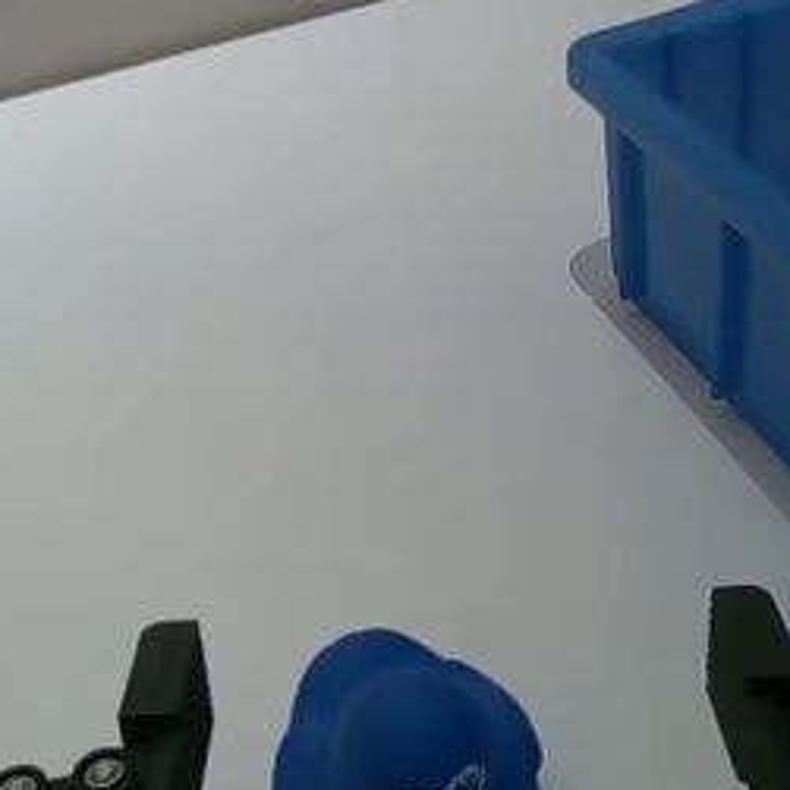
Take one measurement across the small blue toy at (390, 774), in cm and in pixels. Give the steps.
True span: about 4.5 cm
Endpoints: (272, 774), (539, 774)
Span in pixels = 539 - 272 = 267 px
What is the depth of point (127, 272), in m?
0.379
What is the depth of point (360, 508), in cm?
30.1
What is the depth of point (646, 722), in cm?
24.5
